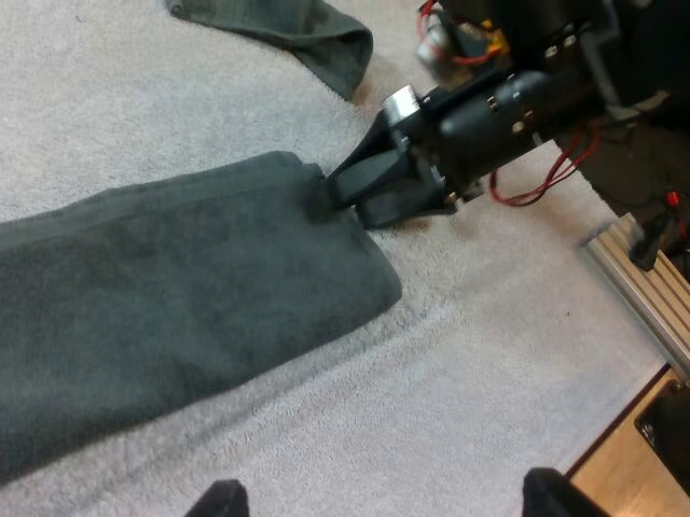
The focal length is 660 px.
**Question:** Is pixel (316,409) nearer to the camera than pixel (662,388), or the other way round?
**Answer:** pixel (316,409)

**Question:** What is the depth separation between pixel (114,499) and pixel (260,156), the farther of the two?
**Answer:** 13.1 cm

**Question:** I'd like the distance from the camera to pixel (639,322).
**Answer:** 60.7 cm

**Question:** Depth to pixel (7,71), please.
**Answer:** 41.2 cm

